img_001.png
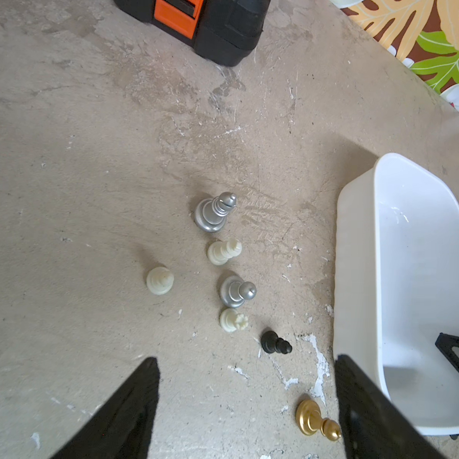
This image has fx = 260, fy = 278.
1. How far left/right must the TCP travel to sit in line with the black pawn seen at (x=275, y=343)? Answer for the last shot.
right: 0.9 in
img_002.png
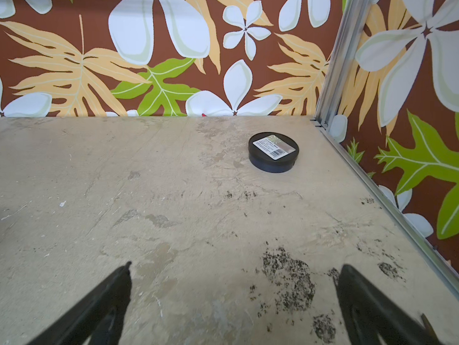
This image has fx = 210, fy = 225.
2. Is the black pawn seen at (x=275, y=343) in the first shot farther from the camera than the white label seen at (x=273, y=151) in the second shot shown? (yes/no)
no
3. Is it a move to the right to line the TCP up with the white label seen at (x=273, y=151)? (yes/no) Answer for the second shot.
yes
